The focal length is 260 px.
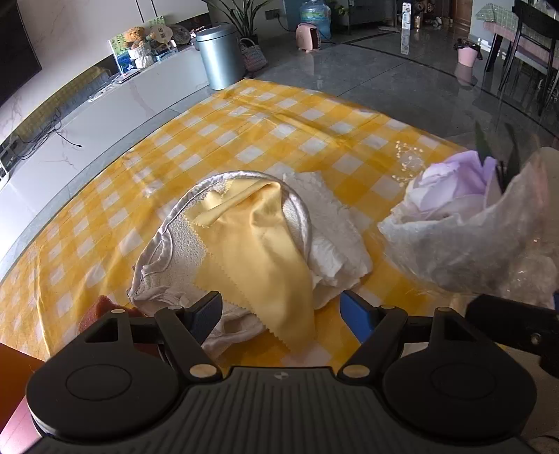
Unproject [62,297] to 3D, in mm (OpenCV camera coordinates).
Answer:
(-269, 79, 230)

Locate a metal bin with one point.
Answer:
(220,56)

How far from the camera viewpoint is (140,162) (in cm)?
35.3

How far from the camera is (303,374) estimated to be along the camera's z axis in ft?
0.191

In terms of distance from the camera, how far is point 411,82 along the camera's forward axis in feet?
3.982

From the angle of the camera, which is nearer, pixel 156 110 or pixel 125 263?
pixel 125 263

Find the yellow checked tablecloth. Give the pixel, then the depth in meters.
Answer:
[244, 140], 0.339 meters

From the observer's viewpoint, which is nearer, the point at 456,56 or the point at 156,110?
the point at 156,110

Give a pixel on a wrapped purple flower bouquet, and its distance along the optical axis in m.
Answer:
[464,217], 0.065 m

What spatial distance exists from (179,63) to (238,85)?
1.162m

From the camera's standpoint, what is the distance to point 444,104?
3.490ft

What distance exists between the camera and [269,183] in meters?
0.189

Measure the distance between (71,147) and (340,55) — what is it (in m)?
1.841

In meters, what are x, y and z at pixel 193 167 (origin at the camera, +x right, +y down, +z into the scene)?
(-0.113, -0.086, 0.320)

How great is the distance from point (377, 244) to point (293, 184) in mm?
96

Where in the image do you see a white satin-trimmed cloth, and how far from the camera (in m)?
[164, 251], 0.198 m

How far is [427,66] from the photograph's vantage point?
1392mm

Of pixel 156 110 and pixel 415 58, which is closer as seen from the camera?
pixel 156 110

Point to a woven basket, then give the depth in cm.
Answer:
[253,56], 139.0 cm

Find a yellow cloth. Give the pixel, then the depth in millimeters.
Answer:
[251,251], 182 millimeters

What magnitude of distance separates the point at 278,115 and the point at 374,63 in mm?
1565

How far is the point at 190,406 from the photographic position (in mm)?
45

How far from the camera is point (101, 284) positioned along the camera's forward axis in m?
0.237
